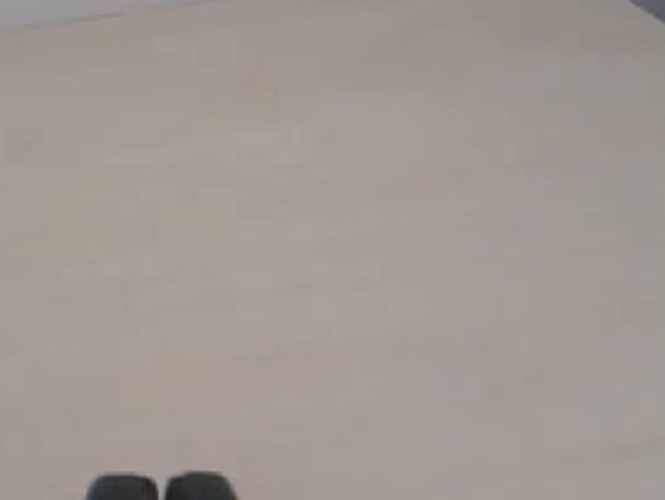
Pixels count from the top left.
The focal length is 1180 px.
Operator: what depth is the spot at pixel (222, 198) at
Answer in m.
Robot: 0.513m
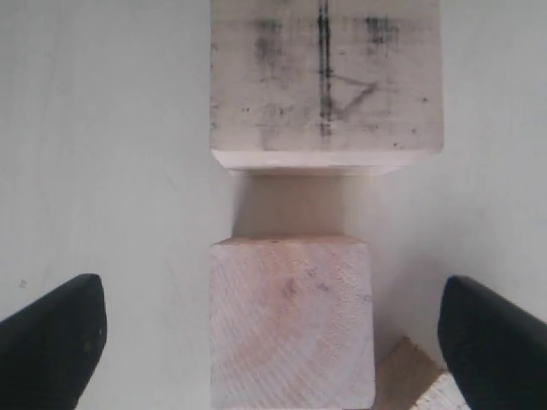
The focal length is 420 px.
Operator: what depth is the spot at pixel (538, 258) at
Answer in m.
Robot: 0.214m
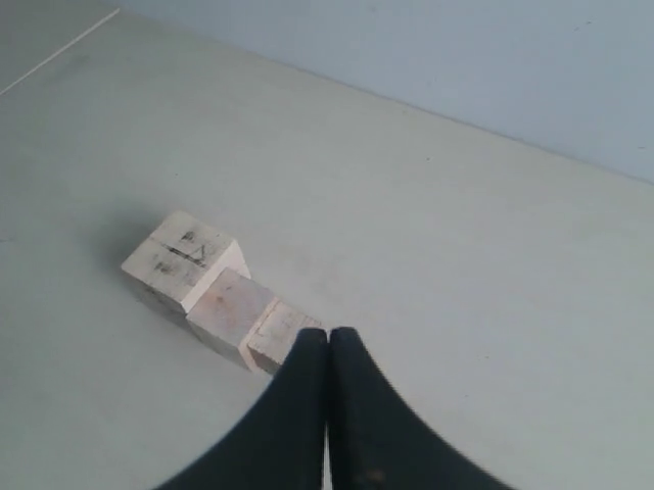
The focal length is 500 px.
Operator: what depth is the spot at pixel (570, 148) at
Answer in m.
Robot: 0.588m
